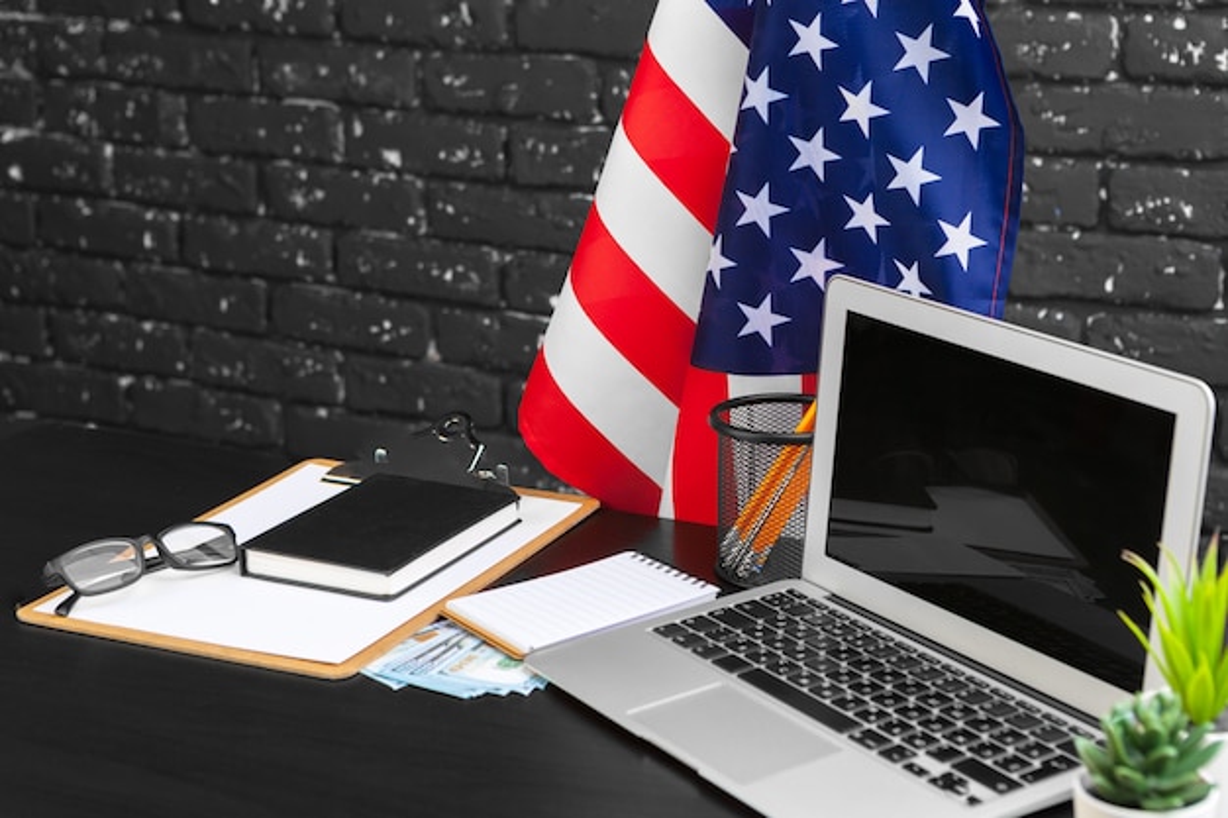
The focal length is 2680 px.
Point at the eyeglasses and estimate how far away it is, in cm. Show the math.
Pixel: (136, 560)
Edges: (44, 581), (234, 536)
Size in pixels = √((234 - 44)² + (581 - 536)²) = 195 px
Physical size ≈ 11.4 cm
Depth = focal length × physical size / size in pixels = 2680 × 11.4 / 195 = 156.7 cm
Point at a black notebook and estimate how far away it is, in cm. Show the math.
Pixel: (381, 536)
Edges: (240, 563), (518, 507)
Size in pixels = √((518 - 240)² + (563 - 507)²) = 284 px
Physical size ≈ 16.8 cm
Depth = focal length × physical size / size in pixels = 2680 × 16.8 / 284 = 158.5 cm
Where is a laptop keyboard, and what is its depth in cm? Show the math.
Pixel: (883, 695)
Edges: (664, 624), (1068, 769)
Size in pixels = √((1068 - 664)² + (769 - 624)²) = 429 px
Physical size ≈ 22.4 cm
Depth = focal length × physical size / size in pixels = 2680 × 22.4 / 429 = 139.9 cm
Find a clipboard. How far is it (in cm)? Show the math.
Pixel: (254, 601)
Edges: (22, 620), (595, 507)
Size in pixels = √((595 - 22)² + (620 - 507)²) = 584 px
Physical size ≈ 33.2 cm
Depth = focal length × physical size / size in pixels = 2680 × 33.2 / 584 = 152.4 cm
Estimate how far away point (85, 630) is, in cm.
150.6
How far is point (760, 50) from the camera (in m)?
1.712
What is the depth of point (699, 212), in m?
1.775
